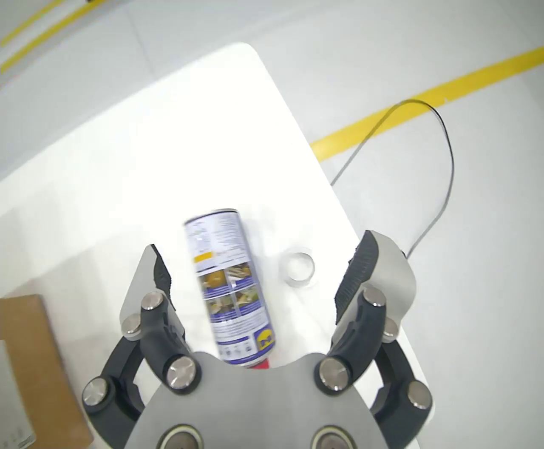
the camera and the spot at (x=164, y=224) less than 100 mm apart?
no
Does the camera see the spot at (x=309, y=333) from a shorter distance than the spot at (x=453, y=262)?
yes
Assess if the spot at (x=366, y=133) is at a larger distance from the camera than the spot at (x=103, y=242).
yes
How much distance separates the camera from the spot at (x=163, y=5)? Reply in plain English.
That's 1093 mm.
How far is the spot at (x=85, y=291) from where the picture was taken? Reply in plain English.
Maybe 277 mm.
